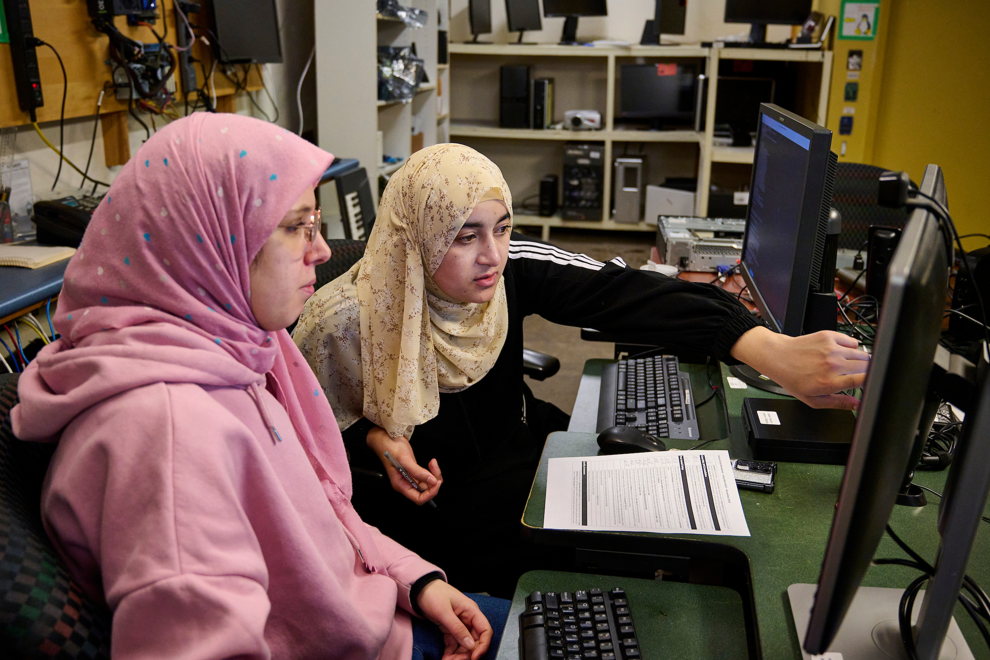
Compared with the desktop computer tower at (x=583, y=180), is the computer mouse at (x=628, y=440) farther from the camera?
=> no
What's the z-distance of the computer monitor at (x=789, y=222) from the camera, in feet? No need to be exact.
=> 5
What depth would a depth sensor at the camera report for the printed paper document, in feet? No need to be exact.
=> 5
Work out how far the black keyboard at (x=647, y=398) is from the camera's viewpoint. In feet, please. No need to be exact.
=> 6
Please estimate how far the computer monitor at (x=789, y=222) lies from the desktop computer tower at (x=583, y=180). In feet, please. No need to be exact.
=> 11
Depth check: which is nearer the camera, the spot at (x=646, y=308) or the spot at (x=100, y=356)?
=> spot at (x=100, y=356)
